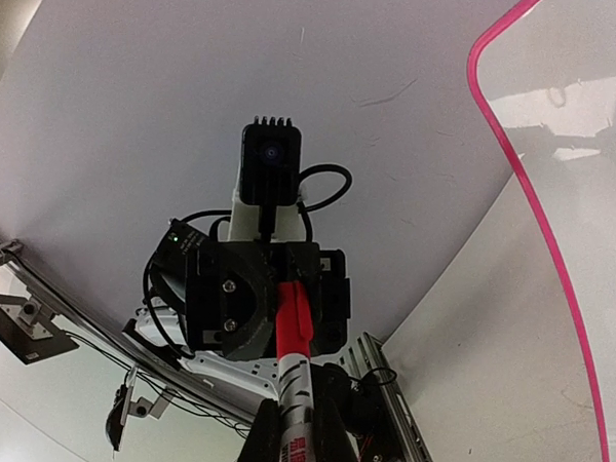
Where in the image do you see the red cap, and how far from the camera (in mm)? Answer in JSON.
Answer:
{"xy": [293, 318], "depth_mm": 125}

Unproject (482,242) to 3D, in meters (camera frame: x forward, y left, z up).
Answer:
(0.568, -0.304, -0.020)

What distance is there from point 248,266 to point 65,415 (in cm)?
137.3

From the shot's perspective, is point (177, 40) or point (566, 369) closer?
point (566, 369)

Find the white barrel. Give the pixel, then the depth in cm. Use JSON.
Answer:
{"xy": [299, 427], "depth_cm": 8.3}

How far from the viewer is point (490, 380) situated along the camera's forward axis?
38.2 centimetres

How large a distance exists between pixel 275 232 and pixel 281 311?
0.103m

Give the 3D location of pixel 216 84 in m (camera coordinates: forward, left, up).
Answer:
(0.551, 0.154, 0.248)

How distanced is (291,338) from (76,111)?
0.651m

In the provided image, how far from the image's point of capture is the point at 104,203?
0.586 m

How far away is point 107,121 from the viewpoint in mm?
547

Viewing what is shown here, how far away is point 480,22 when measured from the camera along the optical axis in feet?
1.785

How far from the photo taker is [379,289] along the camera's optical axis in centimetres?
65.9

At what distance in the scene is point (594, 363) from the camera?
0.151 m

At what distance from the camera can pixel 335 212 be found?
0.618 metres

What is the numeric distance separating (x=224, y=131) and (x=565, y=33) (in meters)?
0.535

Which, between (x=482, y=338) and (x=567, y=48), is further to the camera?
(x=482, y=338)

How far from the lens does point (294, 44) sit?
543mm

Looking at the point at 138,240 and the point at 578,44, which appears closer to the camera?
the point at 578,44
